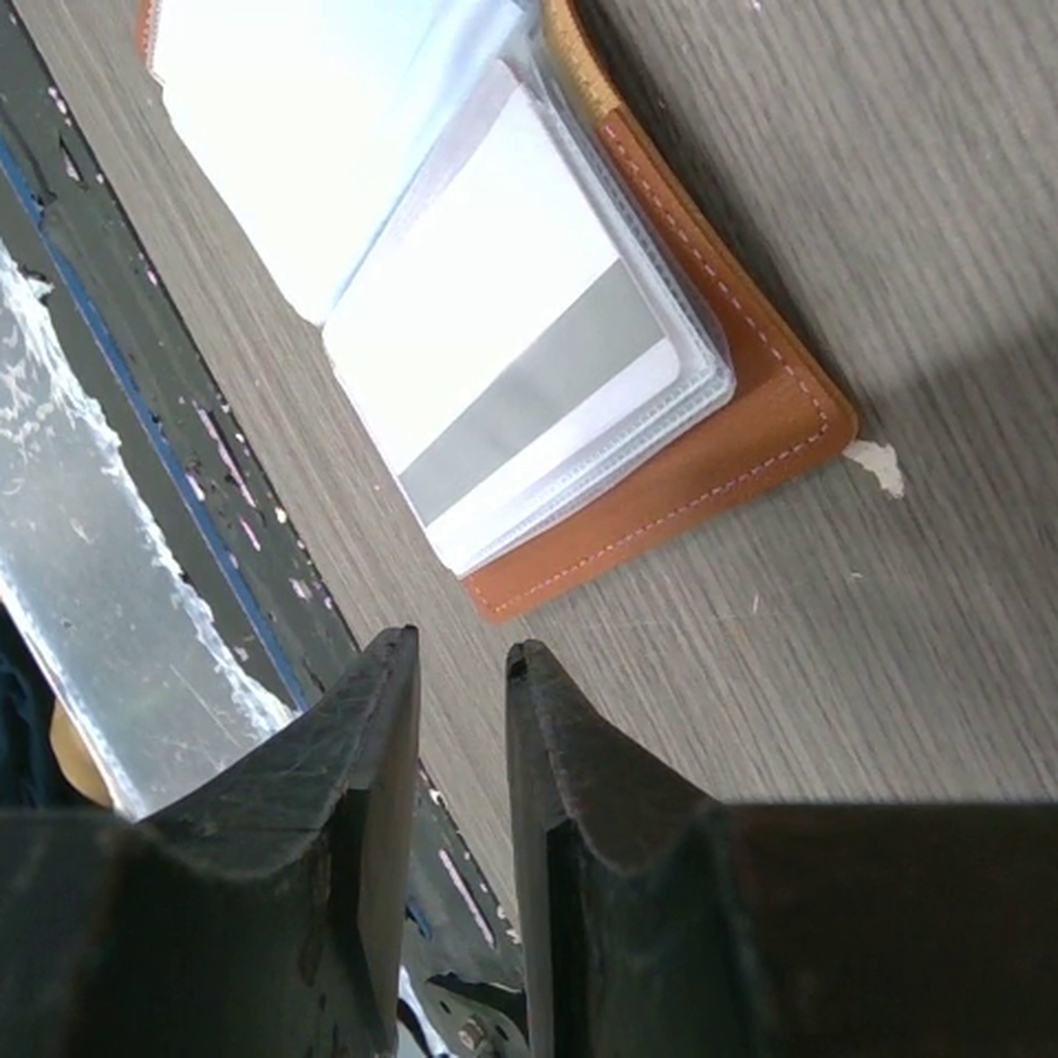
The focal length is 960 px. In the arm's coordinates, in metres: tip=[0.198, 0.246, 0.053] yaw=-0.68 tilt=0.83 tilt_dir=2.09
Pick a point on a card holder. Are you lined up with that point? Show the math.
Card holder: pixel (783, 424)
Where the gripper would land if lowered straight down: (623, 548)
Gap right in the picture ≈ 0.025 m
Gap up in the picture ≈ 0.034 m
Picture right, in the arm's axes = (cos(yaw), sin(yaw)) = (cos(-0.68), sin(-0.68)) = (0.778, -0.629)
Picture up, in the arm's axes = (-sin(yaw), cos(yaw)) = (0.629, 0.778)
Move = gap right × picture right + gap up × picture up = 0.025 × (0.778, -0.629) + 0.034 × (0.629, 0.778) = (0.041, 0.011) m
Target = tip + move = (0.198, 0.246) + (0.041, 0.011) = (0.239, 0.257) m
Length of the move = √(0.041² + 0.011²) = 0.042 m
Lined up (within 0.02 m)? 0.042 ≥ 0.02, so no
